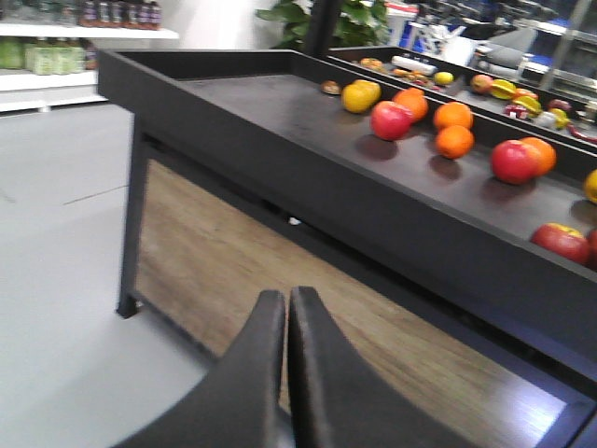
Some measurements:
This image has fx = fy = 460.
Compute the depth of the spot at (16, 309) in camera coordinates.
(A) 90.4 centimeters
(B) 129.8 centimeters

B

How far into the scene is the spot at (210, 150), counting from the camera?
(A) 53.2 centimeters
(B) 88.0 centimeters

B

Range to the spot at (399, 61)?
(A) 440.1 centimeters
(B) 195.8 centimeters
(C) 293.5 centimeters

B

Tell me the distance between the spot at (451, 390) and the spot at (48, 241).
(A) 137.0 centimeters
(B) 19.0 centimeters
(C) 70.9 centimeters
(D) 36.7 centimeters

A

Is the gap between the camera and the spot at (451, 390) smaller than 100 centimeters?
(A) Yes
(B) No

A

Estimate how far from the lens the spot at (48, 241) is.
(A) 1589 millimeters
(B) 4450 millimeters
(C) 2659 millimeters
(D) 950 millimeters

A

